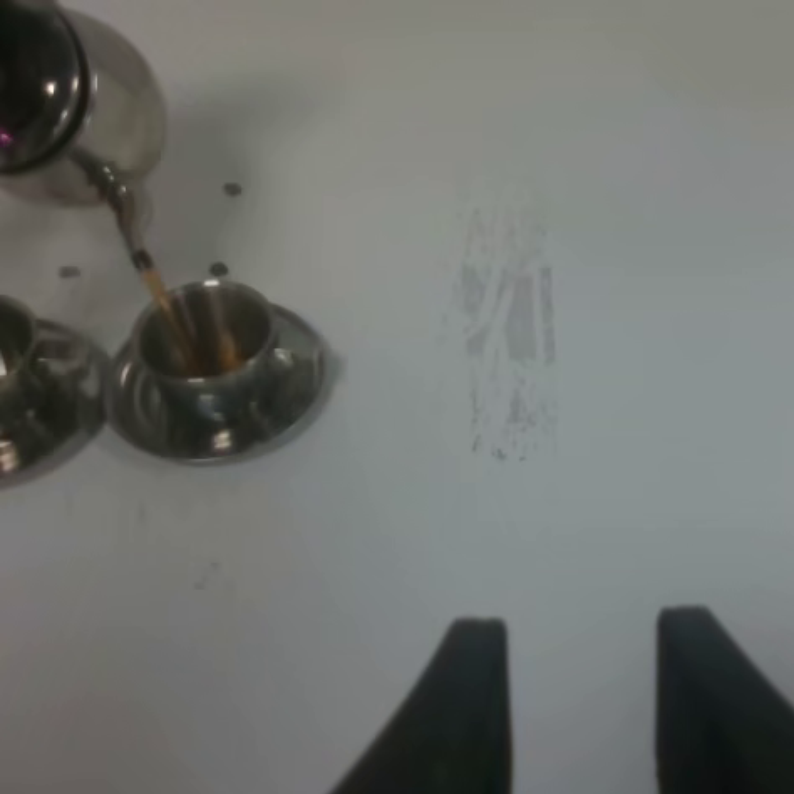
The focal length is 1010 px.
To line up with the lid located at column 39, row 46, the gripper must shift left.
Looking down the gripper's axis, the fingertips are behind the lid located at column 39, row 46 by 289 millimeters.
